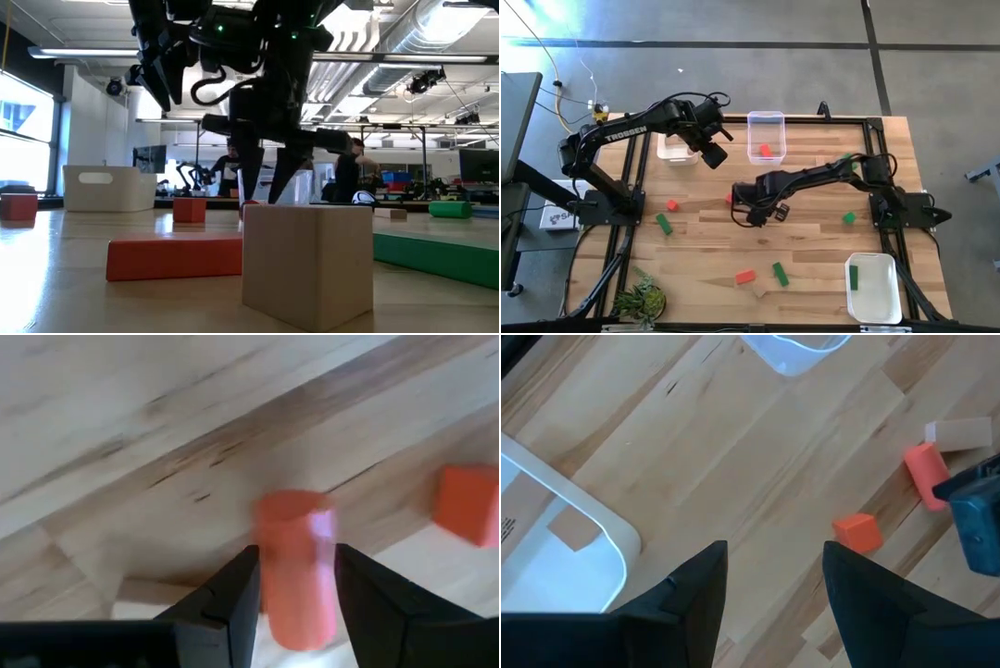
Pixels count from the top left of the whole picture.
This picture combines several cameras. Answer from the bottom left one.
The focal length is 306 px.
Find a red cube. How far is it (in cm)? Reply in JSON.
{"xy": [493, 504], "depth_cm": 12.8}
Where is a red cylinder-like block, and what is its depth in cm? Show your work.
Position in the image: (293, 581)
Edges: (294, 489), (298, 649)
Apparent size = √((298 − 294)² + (649 − 489)²) = 160 px
Physical size ≈ 6.5 cm
Depth = focal length × physical size / apparent size = 306 × 6.5 / 160 = 12.4 cm
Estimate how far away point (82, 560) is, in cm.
12.3
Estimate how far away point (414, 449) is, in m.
0.141
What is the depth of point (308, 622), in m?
0.120
